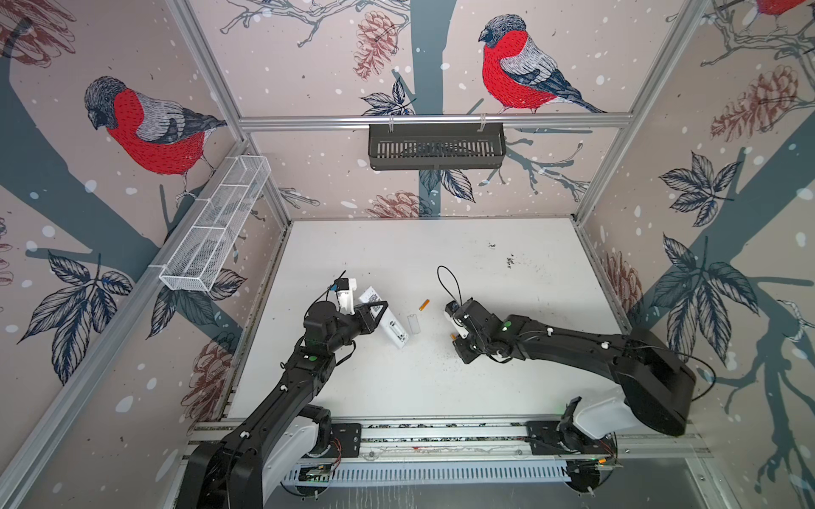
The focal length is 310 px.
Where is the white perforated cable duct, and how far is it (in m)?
(432, 470), 0.712 m
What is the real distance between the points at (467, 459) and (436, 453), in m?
0.07
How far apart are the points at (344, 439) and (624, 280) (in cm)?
96.2
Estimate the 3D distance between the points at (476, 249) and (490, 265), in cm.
8.8
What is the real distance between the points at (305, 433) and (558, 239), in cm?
103.3
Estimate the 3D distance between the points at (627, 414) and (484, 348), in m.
0.28
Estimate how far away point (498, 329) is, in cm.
64.3
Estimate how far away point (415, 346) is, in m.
0.91
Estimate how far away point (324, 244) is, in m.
1.19
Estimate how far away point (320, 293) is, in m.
0.61
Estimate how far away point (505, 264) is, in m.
1.10
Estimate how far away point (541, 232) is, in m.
1.20
